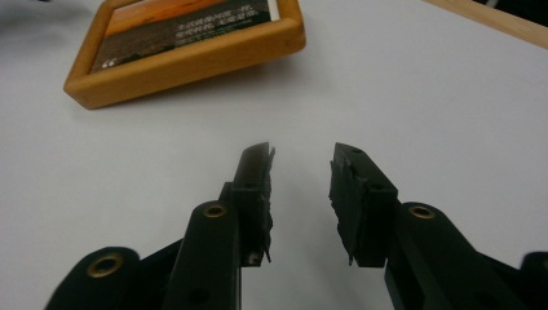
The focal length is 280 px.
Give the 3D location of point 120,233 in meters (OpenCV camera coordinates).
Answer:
(-0.085, 0.044, 0.156)

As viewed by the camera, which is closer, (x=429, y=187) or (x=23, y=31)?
(x=429, y=187)

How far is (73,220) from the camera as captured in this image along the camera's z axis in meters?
0.159

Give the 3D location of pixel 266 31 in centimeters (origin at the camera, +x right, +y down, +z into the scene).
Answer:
(-0.4, -7.6, 17.4)

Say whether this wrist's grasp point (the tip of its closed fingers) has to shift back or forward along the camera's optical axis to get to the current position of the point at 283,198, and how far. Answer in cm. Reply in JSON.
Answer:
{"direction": "forward", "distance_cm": 5.8}

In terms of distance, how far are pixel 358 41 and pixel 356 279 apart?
0.212 m

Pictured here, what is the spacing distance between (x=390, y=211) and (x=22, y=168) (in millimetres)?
218

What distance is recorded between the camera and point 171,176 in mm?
177

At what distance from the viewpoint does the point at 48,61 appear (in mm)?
240

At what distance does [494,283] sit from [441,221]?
0.019 meters

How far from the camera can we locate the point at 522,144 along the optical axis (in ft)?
0.645

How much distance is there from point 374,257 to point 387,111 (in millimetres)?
158

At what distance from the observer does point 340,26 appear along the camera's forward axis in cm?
27.9

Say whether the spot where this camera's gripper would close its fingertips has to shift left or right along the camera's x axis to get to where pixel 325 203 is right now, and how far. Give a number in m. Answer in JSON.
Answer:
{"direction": "right", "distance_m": 0.022}

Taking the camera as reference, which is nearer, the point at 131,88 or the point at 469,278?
the point at 469,278

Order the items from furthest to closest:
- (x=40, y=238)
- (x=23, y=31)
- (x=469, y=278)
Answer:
(x=23, y=31) → (x=40, y=238) → (x=469, y=278)

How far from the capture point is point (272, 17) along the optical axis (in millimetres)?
185

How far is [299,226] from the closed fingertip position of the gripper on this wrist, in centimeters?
5.9

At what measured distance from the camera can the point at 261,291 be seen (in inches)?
5.53

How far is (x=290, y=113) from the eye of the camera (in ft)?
0.689

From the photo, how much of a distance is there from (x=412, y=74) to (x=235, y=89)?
0.150 m

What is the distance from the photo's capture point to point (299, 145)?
193 millimetres

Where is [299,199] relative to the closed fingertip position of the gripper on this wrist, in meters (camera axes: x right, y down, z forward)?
(0.007, 0.021, 0.057)

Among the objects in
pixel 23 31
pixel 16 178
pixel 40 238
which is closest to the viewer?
pixel 40 238

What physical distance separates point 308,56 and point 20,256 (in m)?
0.240

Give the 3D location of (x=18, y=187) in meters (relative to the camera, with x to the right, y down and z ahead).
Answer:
(-0.156, 0.020, 0.170)
